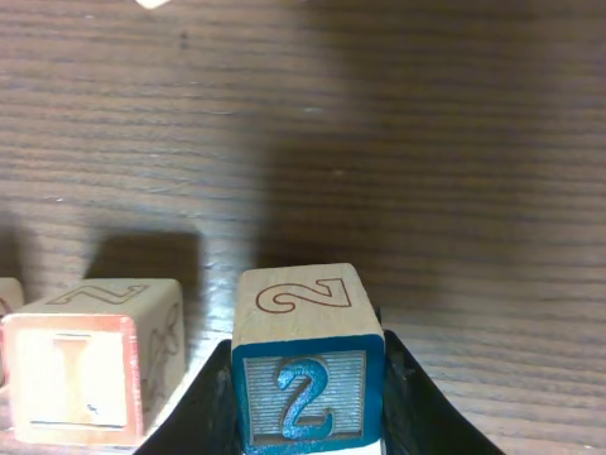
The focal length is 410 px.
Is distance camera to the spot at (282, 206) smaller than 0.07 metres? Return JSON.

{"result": false}

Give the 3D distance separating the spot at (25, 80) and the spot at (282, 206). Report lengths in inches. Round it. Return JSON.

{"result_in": 3}

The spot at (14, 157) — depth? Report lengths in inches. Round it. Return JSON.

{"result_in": 4}

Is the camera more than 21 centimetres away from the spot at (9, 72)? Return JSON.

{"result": false}

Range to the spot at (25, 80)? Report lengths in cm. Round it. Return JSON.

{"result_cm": 11}

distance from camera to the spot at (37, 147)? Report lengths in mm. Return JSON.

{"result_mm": 113}

